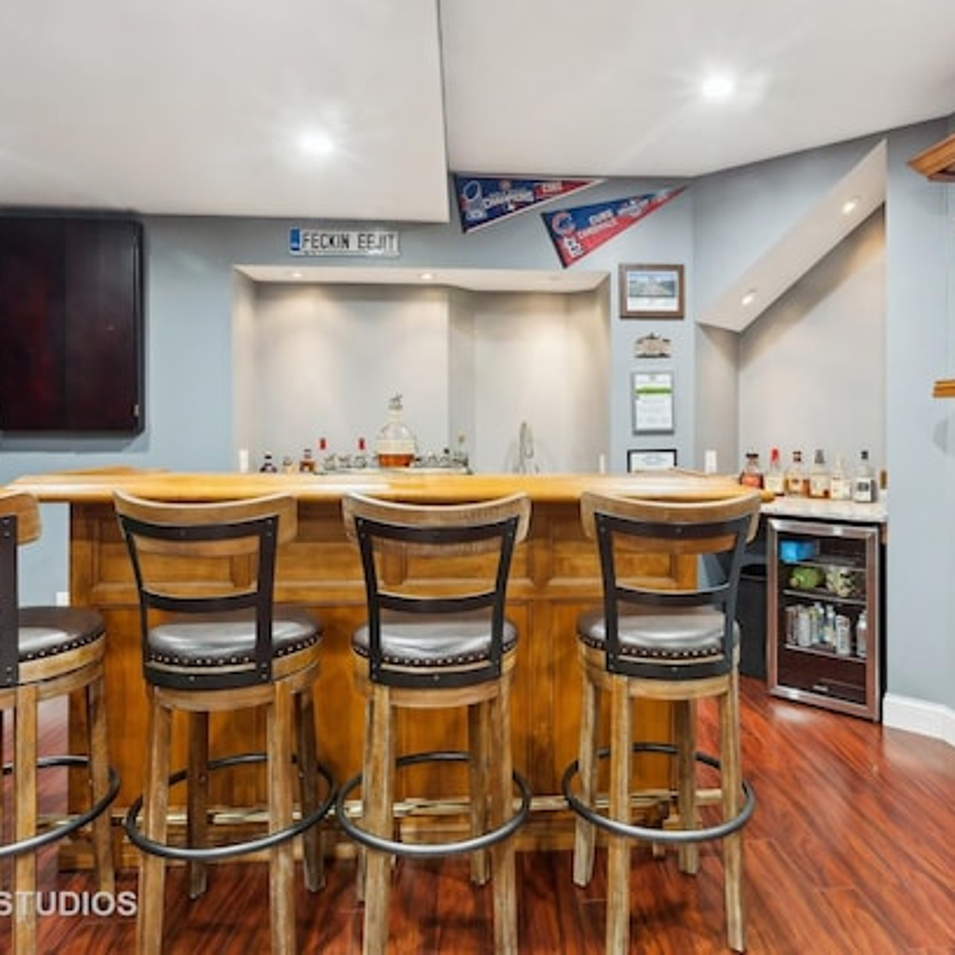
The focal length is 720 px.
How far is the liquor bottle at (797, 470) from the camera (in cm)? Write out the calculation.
Opposite edges: (796, 449), (795, 496)
True size ~ 26.2 cm
Size in pixels = sqrt((796 - 795)**2 + (496 - 449)**2) = 47 px
Depth = focal length * true size / size in pixels = 720 * 26.2 / 47 = 401.4 cm
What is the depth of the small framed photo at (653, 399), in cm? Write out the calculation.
Opposite edges: (653, 371), (653, 434)
True size ~ 37.6 cm
Size in pixels = 434 - 371 = 63 px
Depth = focal length * true size / size in pixels = 720 * 37.6 / 63 = 429.7 cm
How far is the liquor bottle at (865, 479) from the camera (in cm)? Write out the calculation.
Opposite edges: (863, 449), (865, 503)
True size ~ 27.8 cm
Size in pixels = sqrt((865 - 863)**2 + (503 - 449)**2) = 54 px
Depth = focal length * true size / size in pixels = 720 * 27.8 / 54 = 370.7 cm
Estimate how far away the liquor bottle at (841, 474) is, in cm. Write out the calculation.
Opposite edges: (840, 455), (840, 500)
True size ~ 24.2 cm
Size in pixels = 500 - 455 = 45 px
Depth = focal length * true size / size in pixels = 720 * 24.2 / 45 = 387.2 cm
